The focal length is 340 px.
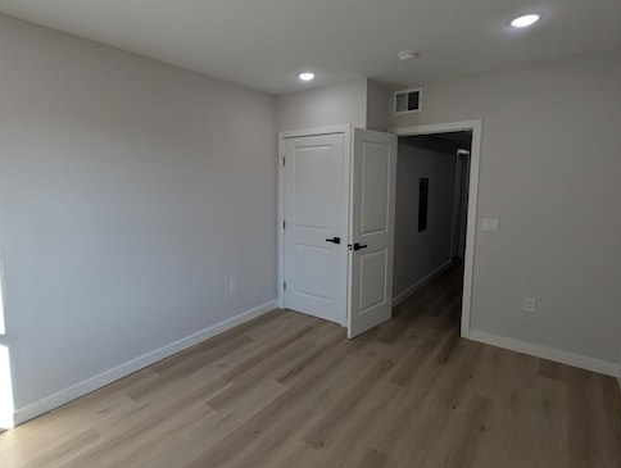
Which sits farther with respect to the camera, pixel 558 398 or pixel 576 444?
pixel 558 398

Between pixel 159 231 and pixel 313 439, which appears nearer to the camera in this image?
pixel 313 439

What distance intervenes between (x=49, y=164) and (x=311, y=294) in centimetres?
277

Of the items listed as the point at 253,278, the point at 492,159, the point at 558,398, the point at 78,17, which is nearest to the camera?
the point at 78,17

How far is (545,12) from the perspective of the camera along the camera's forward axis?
82.6 inches

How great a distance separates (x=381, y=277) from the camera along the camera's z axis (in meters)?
3.78

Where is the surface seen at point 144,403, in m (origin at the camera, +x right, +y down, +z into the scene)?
(-1.19, 1.20, 2.39)

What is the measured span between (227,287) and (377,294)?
1.59 metres

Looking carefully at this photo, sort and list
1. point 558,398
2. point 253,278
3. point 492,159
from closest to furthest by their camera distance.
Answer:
point 558,398 → point 492,159 → point 253,278

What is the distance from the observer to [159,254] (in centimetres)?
286

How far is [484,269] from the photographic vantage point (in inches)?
133

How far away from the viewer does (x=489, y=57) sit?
2.82 meters

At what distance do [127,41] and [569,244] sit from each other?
12.3 feet

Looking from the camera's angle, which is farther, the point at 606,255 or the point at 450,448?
the point at 606,255

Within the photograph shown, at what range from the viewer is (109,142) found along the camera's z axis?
7.95 feet

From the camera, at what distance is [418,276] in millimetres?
5159

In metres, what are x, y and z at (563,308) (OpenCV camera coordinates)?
(2.10, 0.62, 3.07)

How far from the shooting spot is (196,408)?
2353 millimetres

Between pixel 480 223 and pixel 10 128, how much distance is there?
371cm

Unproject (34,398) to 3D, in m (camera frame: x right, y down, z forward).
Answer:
(-1.84, 1.09, 2.18)

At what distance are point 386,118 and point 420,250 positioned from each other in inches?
85.9

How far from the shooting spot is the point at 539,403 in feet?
8.39

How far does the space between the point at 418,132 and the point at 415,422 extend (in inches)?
104
